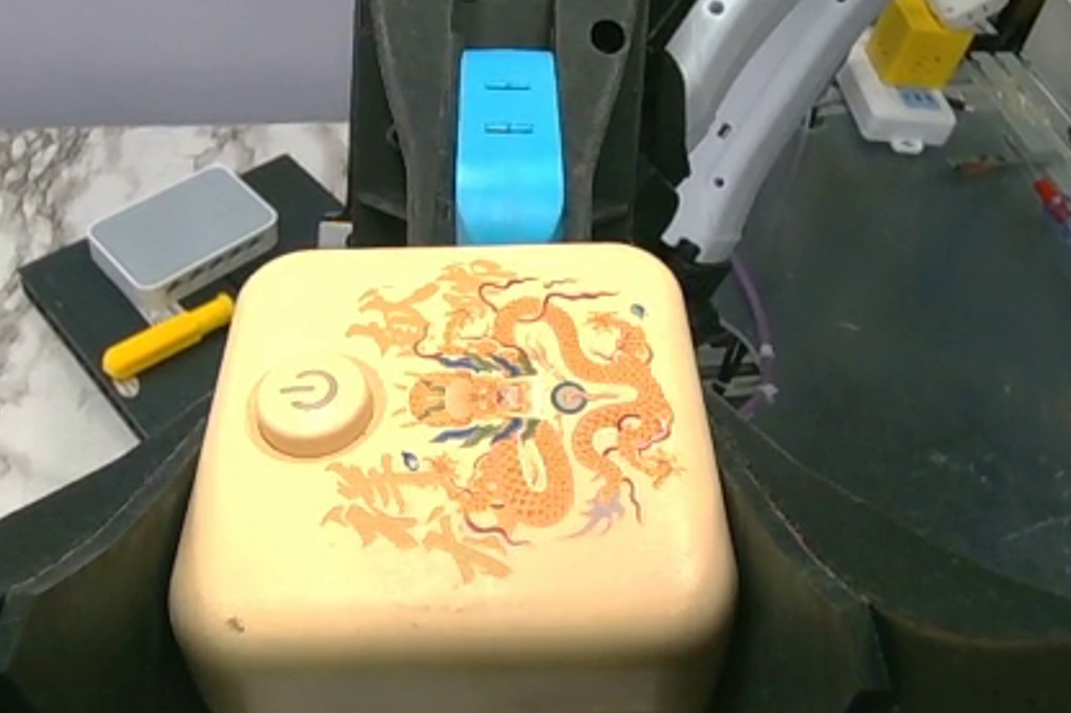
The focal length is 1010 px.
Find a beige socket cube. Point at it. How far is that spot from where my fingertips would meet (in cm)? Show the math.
Where the fingertips would meet: pixel (469, 405), depth ≈ 14.9 cm
Beige socket cube: pixel (451, 593), depth ≈ 9.5 cm
Ahead = object depth - fingertip depth = 9.5 - 14.9 = -5.4 cm
Right of the fingertips ≈ 0.1 cm
Down from the fingertips ≈ 1.1 cm
Straight-line distance = √(ahead² + right² + down²) = √((-5.4)² + 0.1² + 1.1²) = 5.5 cm
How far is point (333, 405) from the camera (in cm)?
10.9
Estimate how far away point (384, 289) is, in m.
0.125
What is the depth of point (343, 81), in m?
0.817
